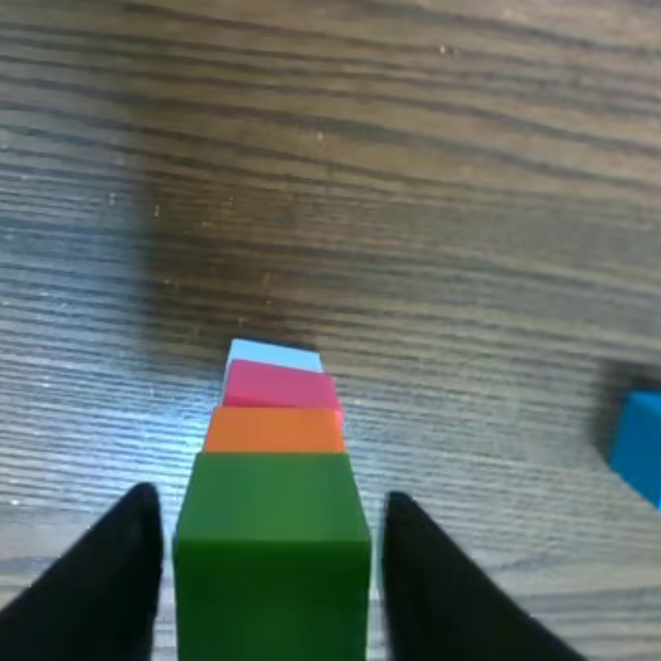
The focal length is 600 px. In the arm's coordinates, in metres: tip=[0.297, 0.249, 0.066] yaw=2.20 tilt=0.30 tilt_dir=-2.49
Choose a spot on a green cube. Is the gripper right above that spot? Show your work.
Green cube: at (270, 524)
Spot straight below the gripper: (265, 521)
Gap right in the image: about 0.001 m
Gap up in the image: about 0.008 m
Image right, in the arm's axes = (cos(yaw), sin(yaw)) = (cos(2.20), sin(2.20)) = (-0.589, 0.808)
Image up, in the arm's axes = (-sin(yaw), cos(yaw)) = (-0.808, -0.589)
Move = gap right * image right + gap up * image up = 0.001 * (-0.589, 0.808) + 0.008 * (-0.808, -0.589) = (-0.007, -0.004) m
Goal = tip + move = (0.297, 0.249) + (-0.007, -0.004) = (0.290, 0.245) m
Length of the move = sqrt((-0.007)^2 + (-0.004)^2) = 0.008 m
Lined up (within 0.02 m)? 0.008 < 0.02, so yes
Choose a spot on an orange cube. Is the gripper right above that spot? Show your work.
Orange cube: at (274, 428)
Spot straight below the gripper: (265, 521)
Gap right in the image: about 0.000 m
Gap up in the image: about 0.011 m
Image right, in the arm's axes = (cos(yaw), sin(yaw)) = (cos(2.20), sin(2.20)) = (-0.589, 0.808)
Image up, in the arm's axes = (-sin(yaw), cos(yaw)) = (-0.808, -0.589)
Move = gap right * image right + gap up * image up = 0.000 * (-0.589, 0.808) + 0.011 * (-0.808, -0.589) = (-0.009, -0.006) m
Goal = tip + move = (0.297, 0.249) + (-0.009, -0.006) = (0.288, 0.243) m
Length of the move = sqrt((-0.009)^2 + (-0.006)^2) = 0.011 m
Lined up (within 0.02 m)? 0.011 < 0.02, so yes
